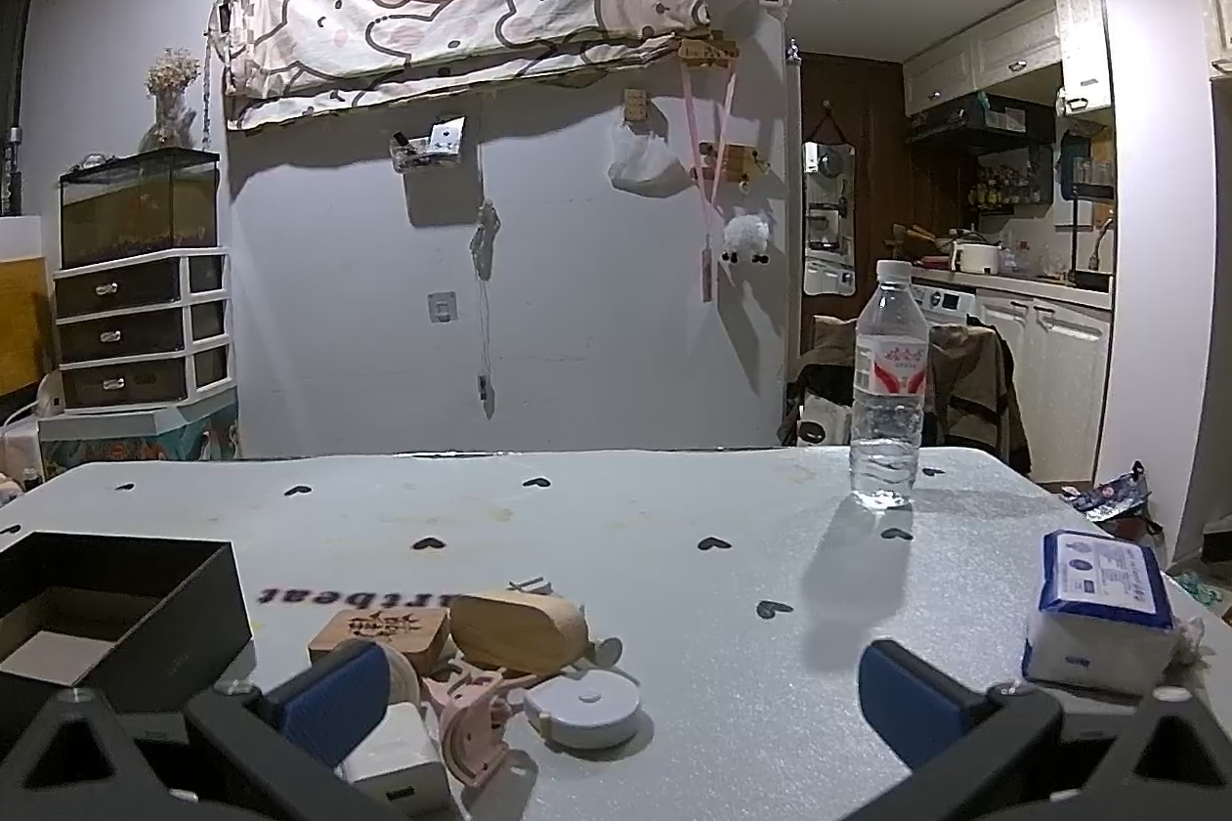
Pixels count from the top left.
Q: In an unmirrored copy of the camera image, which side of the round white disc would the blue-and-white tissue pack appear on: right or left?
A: Right
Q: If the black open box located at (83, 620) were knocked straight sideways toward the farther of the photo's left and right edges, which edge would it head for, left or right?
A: Right
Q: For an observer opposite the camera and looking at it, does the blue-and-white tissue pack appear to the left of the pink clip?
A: Yes
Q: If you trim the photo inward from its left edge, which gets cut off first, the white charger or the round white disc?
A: The white charger
